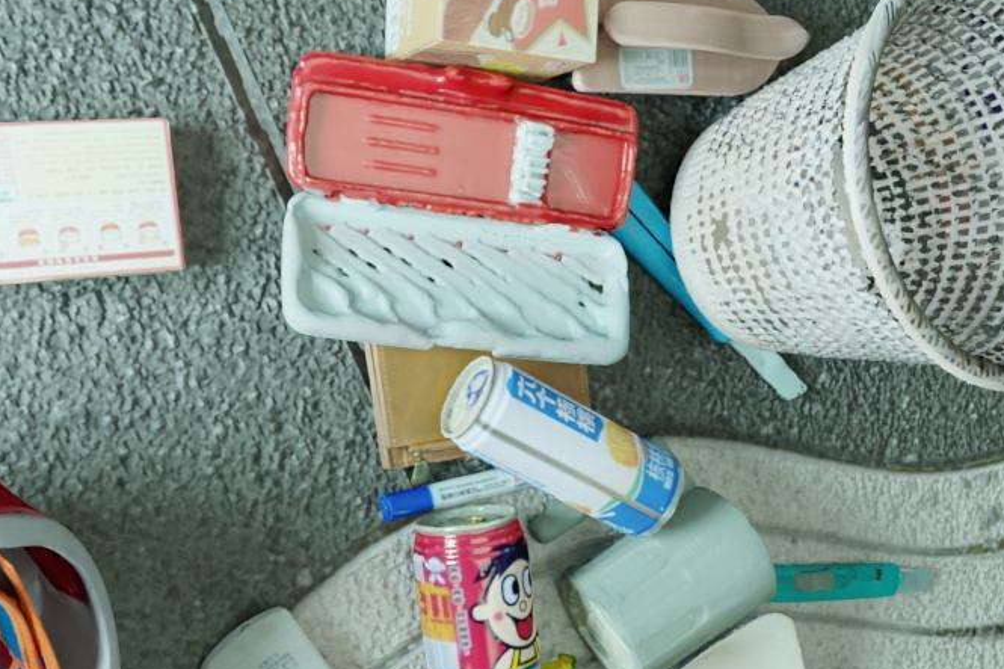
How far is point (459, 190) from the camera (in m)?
0.737
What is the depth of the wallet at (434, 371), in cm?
79.2
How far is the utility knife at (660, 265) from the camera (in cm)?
86.2
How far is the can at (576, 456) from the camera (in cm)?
77.1
